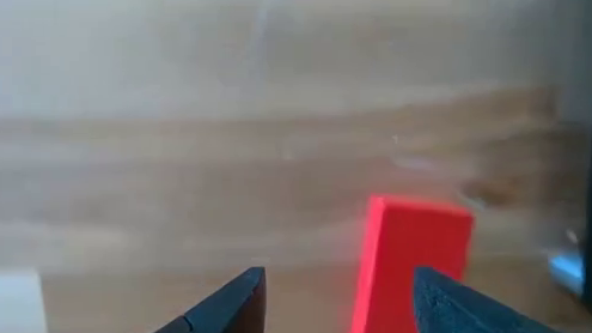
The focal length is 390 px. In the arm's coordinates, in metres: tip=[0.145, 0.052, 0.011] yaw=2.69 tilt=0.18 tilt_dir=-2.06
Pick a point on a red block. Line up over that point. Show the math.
Red block: pixel (416, 230)
Going straight down, the gripper lands at: (336, 249)
Error right in the image ≈ 0.025 m
Error up in the image ≈ 0.011 m
Image right, in the arm's axes = (cos(yaw), sin(yaw)) = (cos(2.69), sin(2.69)) = (-0.900, 0.436)
Image up, in the arm's axes = (-sin(yaw), cos(yaw)) = (-0.436, -0.900)
Move = error right * image right + error up * image up = 0.025 * (-0.900, 0.436) + 0.011 * (-0.436, -0.900) = (-0.027, 0.001) m
New position = tip + move = (0.145, 0.052) + (-0.027, 0.001) = (0.118, 0.053) m
Length of the move = sqrt((-0.027)^2 + 0.001^2) = 0.027 m
Lined up already (within 0.02 m)? 0.027 >= 0.02, so no
